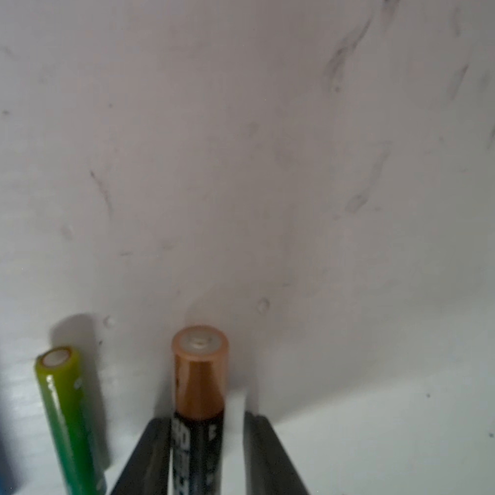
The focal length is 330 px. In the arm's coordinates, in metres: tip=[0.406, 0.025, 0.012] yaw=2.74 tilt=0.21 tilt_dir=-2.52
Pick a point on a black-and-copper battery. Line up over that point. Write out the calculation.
Black-and-copper battery: at (198, 386)
Spot straight below the gripper: (205, 434)
Error right in the picture ≈ -0.003 m
Error up in the picture ≈ 0.027 m
Picture right, in the arm's axes = (cos(yaw), sin(yaw)) = (cos(2.74), sin(2.74)) = (-0.920, 0.391)
Picture up, in the arm's axes = (-sin(yaw), cos(yaw)) = (-0.391, -0.920)
Move = error right * picture right + error up * picture up = -0.003 * (-0.920, 0.391) + 0.027 * (-0.391, -0.920) = (-0.008, -0.026) m
New position = tip + move = (0.406, 0.025) + (-0.008, -0.026) = (0.398, -0.001) m
Distance to move = sqrt((-0.008)^2 + (-0.026)^2) = 0.027 m
Lined up before the move (within 0.02 m)? 0.027 >= 0.02, so no
